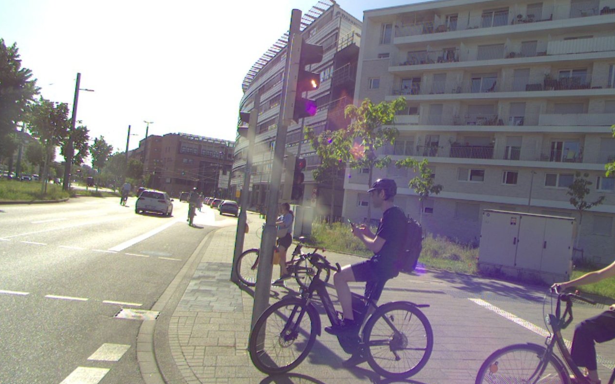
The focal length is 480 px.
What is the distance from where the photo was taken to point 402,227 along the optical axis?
14.4ft

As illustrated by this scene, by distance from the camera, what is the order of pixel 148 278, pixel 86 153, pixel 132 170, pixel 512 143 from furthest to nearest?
1. pixel 132 170
2. pixel 86 153
3. pixel 512 143
4. pixel 148 278

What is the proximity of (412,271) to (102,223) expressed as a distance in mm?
17002

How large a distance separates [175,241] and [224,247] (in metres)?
1.69

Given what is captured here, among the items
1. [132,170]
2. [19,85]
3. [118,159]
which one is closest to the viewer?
[19,85]

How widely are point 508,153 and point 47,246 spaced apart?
115 ft

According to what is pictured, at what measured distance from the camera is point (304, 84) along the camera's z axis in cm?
480

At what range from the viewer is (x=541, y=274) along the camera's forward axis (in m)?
12.5

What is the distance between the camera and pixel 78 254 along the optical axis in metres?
10.7

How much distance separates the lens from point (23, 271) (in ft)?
26.5

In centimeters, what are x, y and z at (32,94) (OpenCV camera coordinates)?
(-1246, -425, 2399)

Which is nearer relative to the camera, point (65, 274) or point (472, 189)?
point (65, 274)

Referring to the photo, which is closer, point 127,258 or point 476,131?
point 127,258

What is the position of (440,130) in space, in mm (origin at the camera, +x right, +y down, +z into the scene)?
(11953, -5324, 42005)

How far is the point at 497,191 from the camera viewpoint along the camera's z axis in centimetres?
3874

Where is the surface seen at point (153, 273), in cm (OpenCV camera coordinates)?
(-289, 150, 950)

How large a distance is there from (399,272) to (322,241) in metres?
16.7

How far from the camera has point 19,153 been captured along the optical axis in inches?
2793

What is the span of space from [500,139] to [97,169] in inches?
1678

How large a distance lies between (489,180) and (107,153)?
4109cm

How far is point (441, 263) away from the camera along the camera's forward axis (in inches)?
623

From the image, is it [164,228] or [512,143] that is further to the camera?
[512,143]

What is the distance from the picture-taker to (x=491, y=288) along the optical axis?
438 inches
